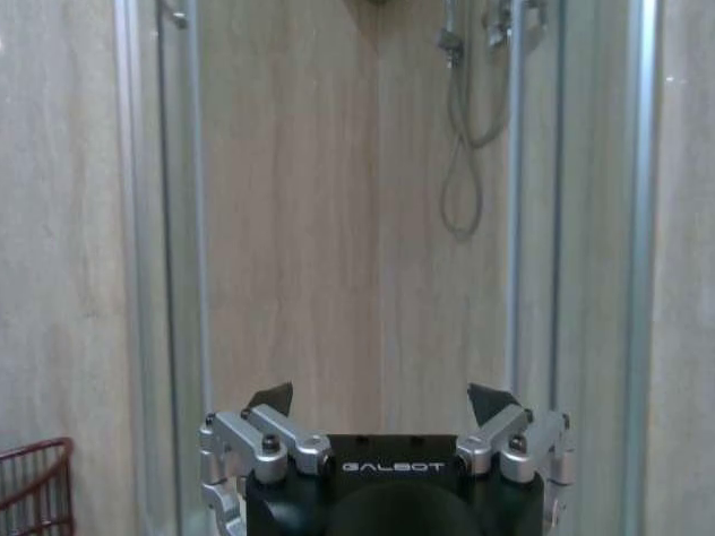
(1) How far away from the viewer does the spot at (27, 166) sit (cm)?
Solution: ~82.4 centimeters.
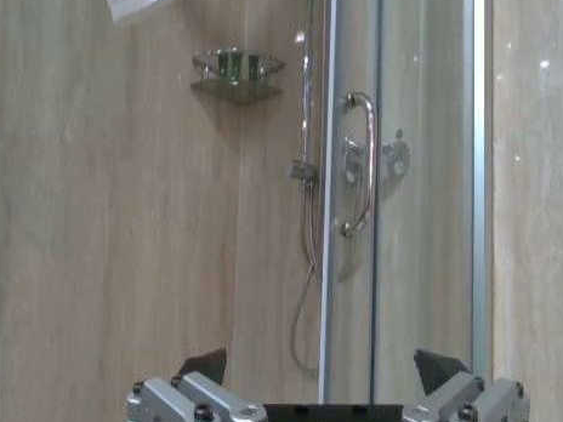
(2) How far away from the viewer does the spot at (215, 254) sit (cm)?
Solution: ~136.8 centimeters.
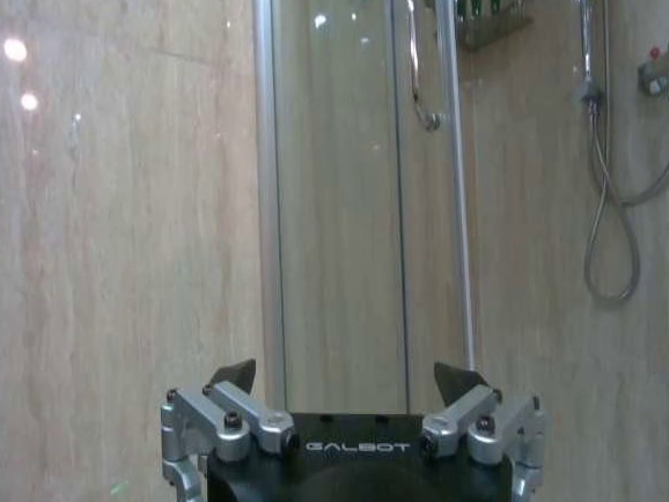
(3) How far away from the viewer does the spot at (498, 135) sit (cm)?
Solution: ~129.1 centimeters.
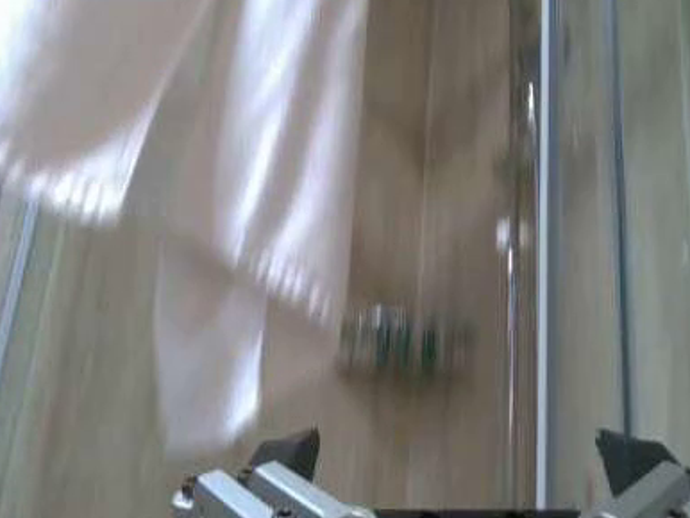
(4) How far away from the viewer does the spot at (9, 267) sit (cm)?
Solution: ~62.6 centimeters.
